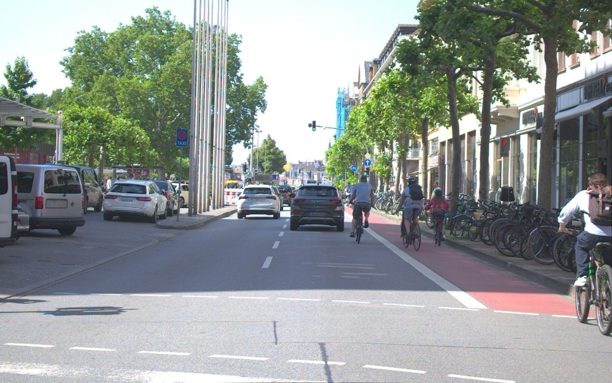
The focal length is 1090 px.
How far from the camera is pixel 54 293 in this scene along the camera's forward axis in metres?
15.5

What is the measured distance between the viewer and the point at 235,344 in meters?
10.3

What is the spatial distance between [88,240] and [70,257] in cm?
482

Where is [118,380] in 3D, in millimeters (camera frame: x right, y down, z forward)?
(-1426, 1470, 8374)

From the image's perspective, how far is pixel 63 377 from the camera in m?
8.49

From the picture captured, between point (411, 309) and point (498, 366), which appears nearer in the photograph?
point (498, 366)

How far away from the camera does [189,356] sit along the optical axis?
953cm

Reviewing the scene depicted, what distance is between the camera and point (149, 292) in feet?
50.5

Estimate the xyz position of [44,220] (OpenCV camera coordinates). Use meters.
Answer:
(-6.43, 0.80, 27.12)

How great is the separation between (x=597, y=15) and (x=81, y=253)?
1142 cm

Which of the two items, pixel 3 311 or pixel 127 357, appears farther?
pixel 3 311

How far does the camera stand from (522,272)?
20535mm

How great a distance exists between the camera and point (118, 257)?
22251 millimetres

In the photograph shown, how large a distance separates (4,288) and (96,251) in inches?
309

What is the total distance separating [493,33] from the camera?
29.4 metres

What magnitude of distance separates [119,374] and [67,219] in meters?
19.3

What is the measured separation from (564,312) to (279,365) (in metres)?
5.94

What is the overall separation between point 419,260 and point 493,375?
1379 cm

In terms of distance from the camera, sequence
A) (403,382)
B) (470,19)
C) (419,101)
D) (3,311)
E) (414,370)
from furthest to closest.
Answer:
(419,101)
(470,19)
(3,311)
(414,370)
(403,382)

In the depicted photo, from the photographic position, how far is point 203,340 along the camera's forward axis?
34.9 feet

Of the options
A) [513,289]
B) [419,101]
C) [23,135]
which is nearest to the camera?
[513,289]

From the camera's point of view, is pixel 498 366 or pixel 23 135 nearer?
pixel 498 366

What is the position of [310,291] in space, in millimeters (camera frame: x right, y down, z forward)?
(98, 1458, 15484)
